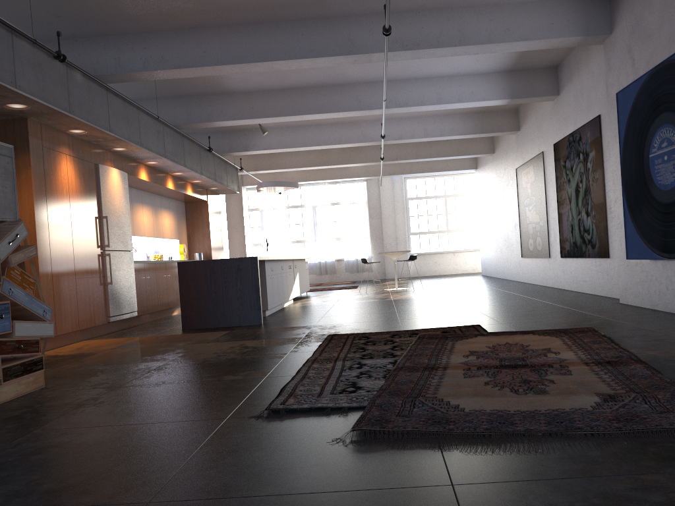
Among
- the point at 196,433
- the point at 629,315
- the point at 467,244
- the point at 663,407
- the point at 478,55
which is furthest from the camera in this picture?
the point at 467,244

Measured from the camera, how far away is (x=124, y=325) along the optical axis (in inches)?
355

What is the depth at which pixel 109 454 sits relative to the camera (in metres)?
2.71

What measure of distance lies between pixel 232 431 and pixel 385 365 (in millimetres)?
1604

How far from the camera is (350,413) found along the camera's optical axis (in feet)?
10.3

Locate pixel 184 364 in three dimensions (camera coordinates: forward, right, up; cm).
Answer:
(520, -158, -88)

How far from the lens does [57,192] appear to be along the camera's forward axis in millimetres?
7255

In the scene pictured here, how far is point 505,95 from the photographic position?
10.4 m

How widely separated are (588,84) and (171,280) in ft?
26.1

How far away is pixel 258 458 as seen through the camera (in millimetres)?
2510

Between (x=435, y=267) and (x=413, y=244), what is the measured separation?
1.22 metres

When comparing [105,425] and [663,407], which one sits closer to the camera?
[663,407]

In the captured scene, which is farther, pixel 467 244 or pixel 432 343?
pixel 467 244

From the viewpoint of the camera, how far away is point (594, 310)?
7.10 m

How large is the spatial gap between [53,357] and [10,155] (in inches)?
84.8

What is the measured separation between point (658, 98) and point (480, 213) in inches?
494

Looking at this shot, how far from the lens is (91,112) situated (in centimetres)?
727

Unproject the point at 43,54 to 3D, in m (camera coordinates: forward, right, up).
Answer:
(6.25, -3.42, 2.27)

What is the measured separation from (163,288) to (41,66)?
5.07 m

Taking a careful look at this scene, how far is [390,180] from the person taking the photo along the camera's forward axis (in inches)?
854

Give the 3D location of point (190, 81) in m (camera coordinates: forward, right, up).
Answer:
(9.71, -2.87, 3.07)

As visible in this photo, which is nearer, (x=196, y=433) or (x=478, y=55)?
(x=196, y=433)

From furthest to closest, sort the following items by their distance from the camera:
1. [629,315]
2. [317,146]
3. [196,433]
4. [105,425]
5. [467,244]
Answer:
1. [467,244]
2. [317,146]
3. [629,315]
4. [105,425]
5. [196,433]
